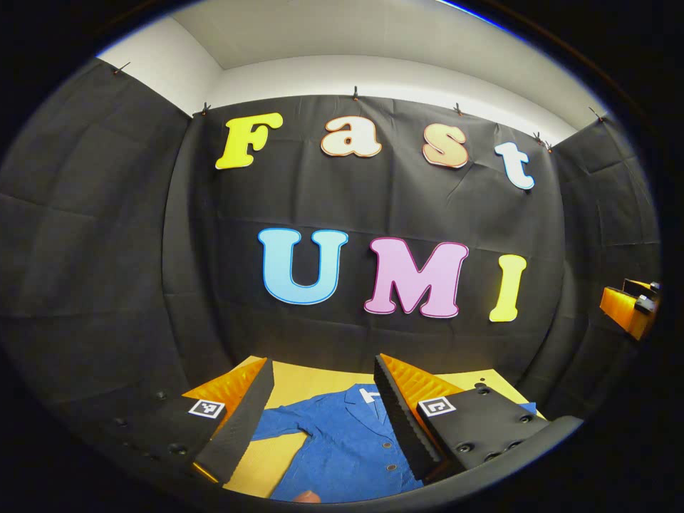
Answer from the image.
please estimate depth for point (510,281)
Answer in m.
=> approximately 0.743 metres
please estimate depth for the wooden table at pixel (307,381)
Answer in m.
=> approximately 0.737 metres
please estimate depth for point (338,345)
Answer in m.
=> approximately 0.842 metres
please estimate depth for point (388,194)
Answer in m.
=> approximately 0.797 metres
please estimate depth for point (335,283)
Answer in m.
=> approximately 0.825 metres
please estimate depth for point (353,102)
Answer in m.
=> approximately 0.838 metres
